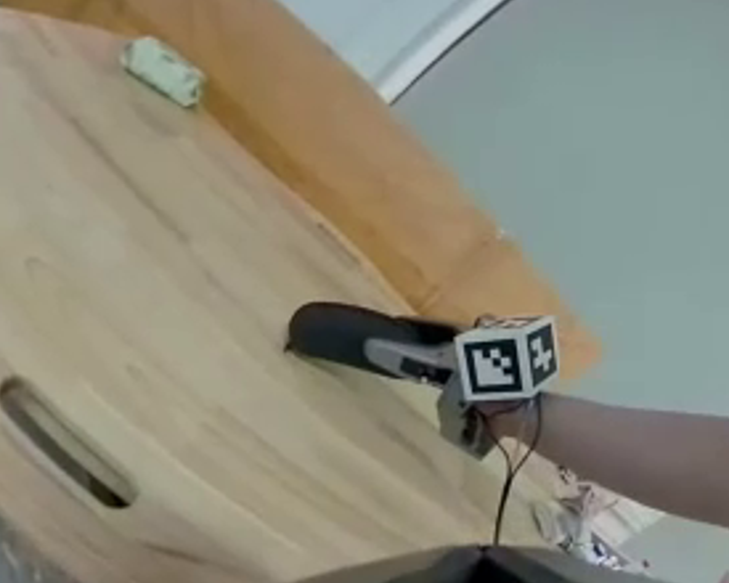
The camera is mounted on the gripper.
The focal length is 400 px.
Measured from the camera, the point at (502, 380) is 337 mm away.
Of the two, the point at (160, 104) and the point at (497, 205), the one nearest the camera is the point at (160, 104).
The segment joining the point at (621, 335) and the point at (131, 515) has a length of 1254 mm.
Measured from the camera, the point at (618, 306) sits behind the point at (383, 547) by 695 mm.
